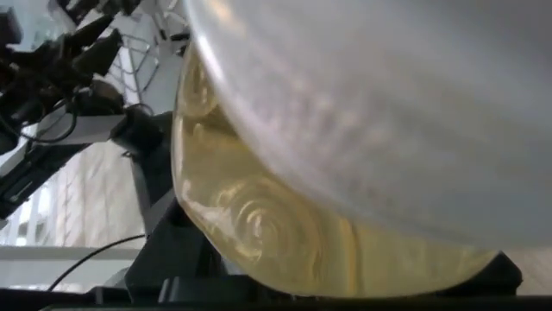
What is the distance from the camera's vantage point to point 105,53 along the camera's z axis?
1.646ft

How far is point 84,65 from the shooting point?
0.48 meters

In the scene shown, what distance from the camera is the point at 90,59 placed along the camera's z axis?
1.585 feet

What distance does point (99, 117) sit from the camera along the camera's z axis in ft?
1.58
